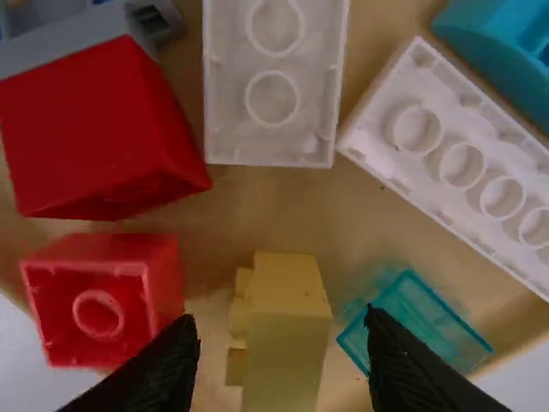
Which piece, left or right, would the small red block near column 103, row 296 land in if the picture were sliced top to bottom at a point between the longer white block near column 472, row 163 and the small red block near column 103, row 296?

left

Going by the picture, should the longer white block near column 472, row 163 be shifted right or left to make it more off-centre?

right

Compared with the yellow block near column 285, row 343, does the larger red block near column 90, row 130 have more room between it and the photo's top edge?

no

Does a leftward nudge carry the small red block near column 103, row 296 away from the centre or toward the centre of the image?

away from the centre

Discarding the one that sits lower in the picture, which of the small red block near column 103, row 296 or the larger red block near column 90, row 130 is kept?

the larger red block

